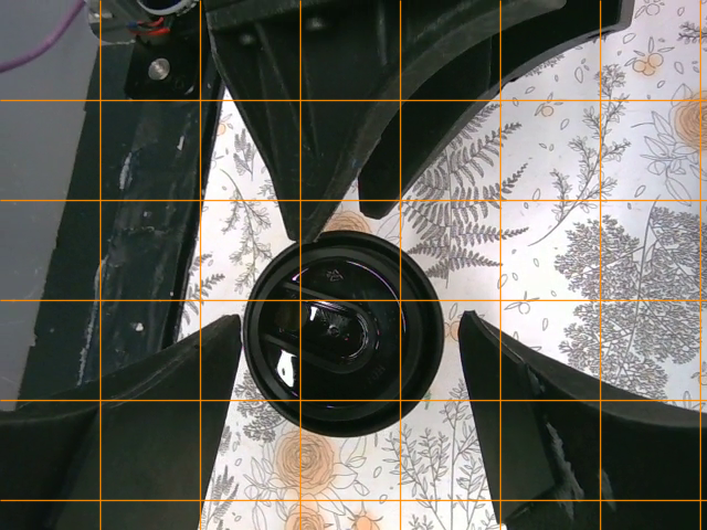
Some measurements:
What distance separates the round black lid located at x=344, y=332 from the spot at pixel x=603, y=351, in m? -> 0.168 m
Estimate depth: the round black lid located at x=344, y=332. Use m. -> 0.177 m
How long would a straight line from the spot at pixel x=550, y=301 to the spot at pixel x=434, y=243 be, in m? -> 0.079 m
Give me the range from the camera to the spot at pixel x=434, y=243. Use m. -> 0.285 m
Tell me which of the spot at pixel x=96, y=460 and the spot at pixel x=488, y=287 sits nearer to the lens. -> The spot at pixel x=96, y=460
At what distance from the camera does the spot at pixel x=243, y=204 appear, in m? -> 0.323 m
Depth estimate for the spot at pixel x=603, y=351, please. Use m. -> 0.250 m
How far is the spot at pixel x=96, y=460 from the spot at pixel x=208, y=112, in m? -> 0.334 m
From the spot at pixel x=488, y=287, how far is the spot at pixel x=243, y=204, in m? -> 0.184 m
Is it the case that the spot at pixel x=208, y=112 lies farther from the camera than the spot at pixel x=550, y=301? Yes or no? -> Yes
